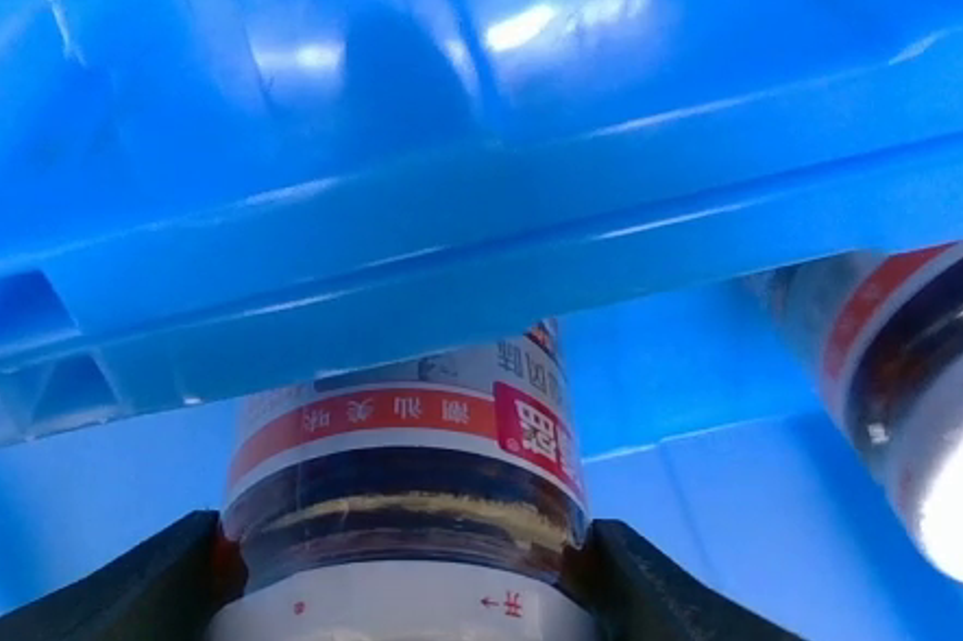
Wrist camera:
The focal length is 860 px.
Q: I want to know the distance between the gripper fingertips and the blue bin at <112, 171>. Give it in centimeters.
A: 7.8
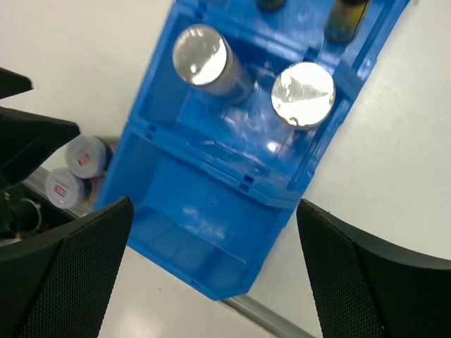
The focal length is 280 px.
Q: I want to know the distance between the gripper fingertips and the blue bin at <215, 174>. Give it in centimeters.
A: 17.7
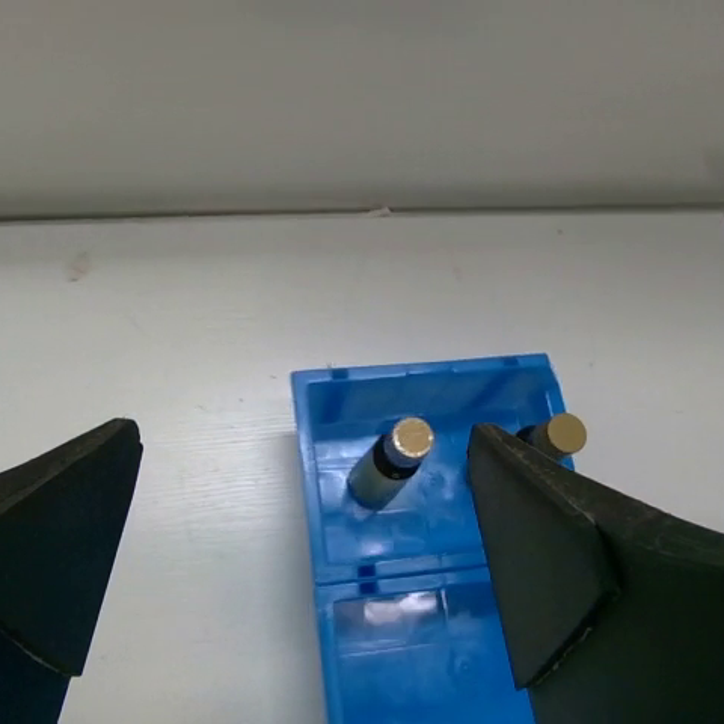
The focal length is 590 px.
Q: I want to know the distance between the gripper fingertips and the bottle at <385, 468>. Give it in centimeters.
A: 28.0
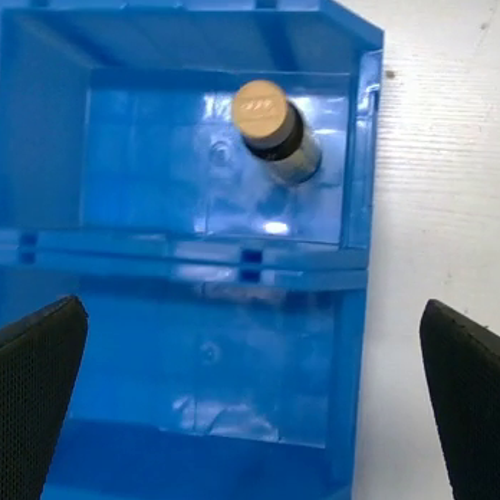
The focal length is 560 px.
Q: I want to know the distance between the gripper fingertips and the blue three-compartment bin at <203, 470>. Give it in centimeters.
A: 25.6
